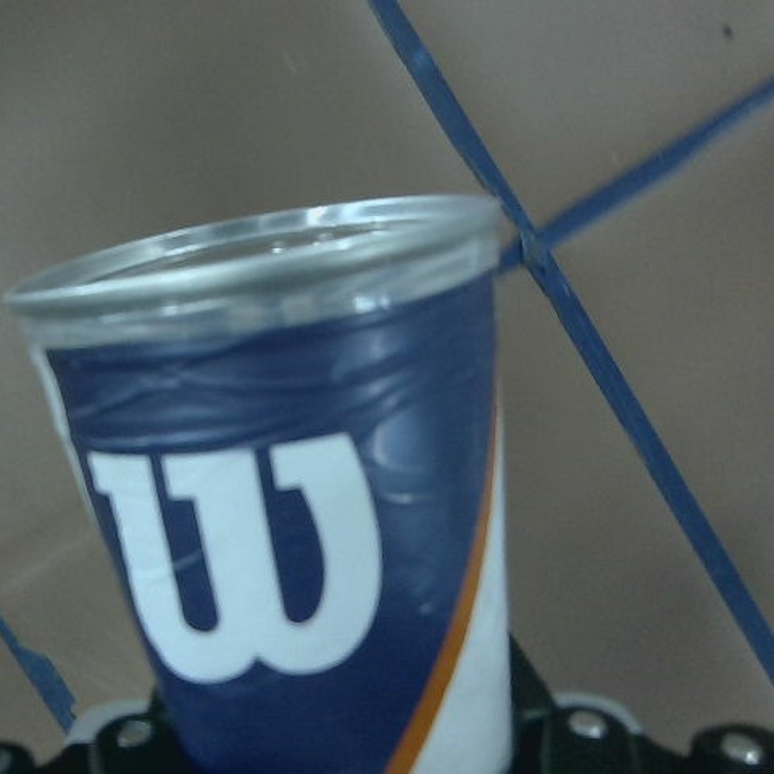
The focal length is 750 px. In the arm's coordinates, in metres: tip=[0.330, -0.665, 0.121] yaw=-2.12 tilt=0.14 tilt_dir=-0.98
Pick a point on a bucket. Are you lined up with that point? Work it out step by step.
Bucket: pixel (279, 531)
Spot straight below the gripper: (335, 657)
Error right in the picture ≈ -0.014 m
Error up in the picture ≈ 0.036 m
Picture right, in the arm's axes = (cos(yaw), sin(yaw)) = (cos(-2.12), sin(-2.12)) = (-0.522, -0.853)
Picture up, in the arm's axes = (-sin(yaw), cos(yaw)) = (0.853, -0.522)
Move = error right × picture right + error up × picture up = -0.014 × (-0.522, -0.853) + 0.036 × (0.853, -0.522) = (0.038, -0.007) m
Goal = tip + move = (0.330, -0.665) + (0.038, -0.007) = (0.368, -0.672) m
Length of the move = √(0.038² + (-0.007)²) = 0.039 m
Lined up (within 0.02 m)? 0.039 ≥ 0.02, so no
